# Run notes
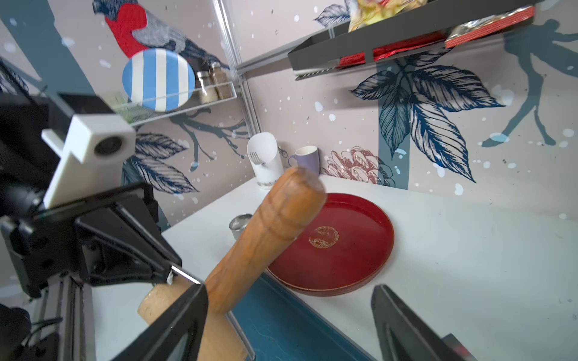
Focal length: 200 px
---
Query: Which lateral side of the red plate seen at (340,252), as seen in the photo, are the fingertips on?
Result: Left
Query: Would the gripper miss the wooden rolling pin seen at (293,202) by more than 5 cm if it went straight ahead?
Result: No
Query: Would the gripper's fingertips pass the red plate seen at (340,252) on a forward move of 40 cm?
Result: Yes
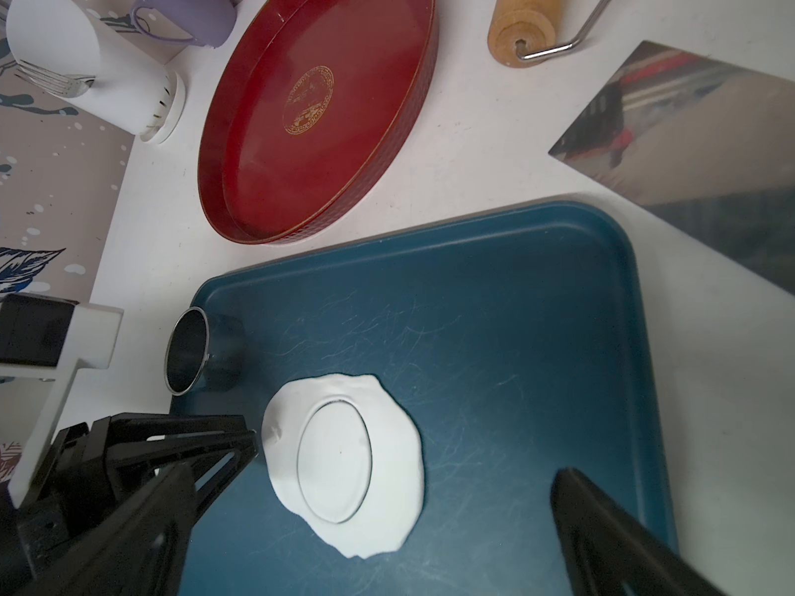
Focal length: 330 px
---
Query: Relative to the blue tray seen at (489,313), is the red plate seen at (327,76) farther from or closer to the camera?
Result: Farther
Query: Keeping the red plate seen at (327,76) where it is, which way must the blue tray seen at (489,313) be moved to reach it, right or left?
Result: Left
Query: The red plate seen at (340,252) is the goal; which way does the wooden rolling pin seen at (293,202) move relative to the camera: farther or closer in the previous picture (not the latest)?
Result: Farther
